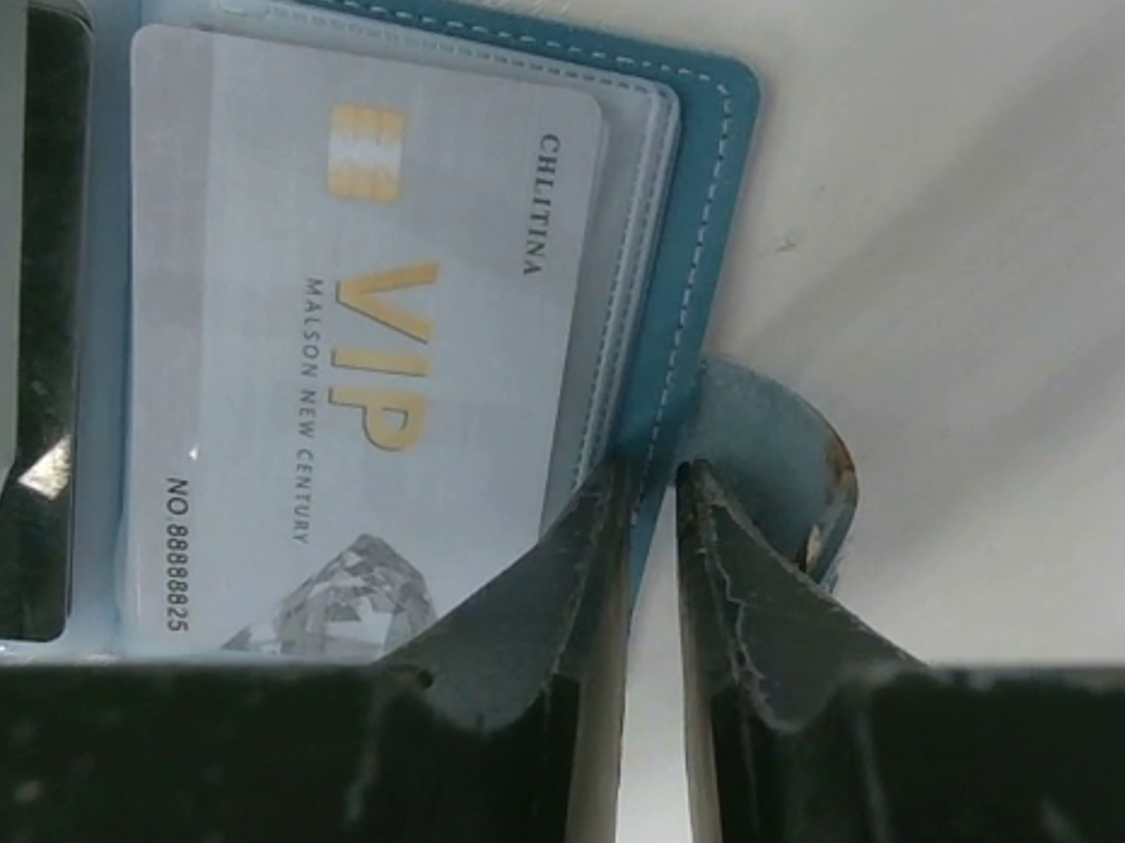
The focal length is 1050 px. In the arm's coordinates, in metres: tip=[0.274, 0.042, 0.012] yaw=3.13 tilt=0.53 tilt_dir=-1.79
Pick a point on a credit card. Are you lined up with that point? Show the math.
Credit card: pixel (363, 187)
Where the gripper would land: (645, 457)
Error right in the picture ≈ -0.035 m
Error up in the picture ≈ 0.044 m
Picture right, in the arm's axes = (cos(yaw), sin(yaw)) = (cos(3.13), sin(3.13)) = (-1.000, 0.012)
Picture up, in the arm's axes = (-sin(yaw), cos(yaw)) = (-0.012, -1.000)
Move = error right × picture right + error up × picture up = -0.035 × (-1.000, 0.012) + 0.044 × (-0.012, -1.000) = (0.034, -0.044) m
Goal = tip + move = (0.274, 0.042) + (0.034, -0.044) = (0.308, -0.002) m
Length of the move = √(0.034² + (-0.044)²) = 0.056 m
Lined up (within 0.02 m)? 0.056 ≥ 0.02, so no
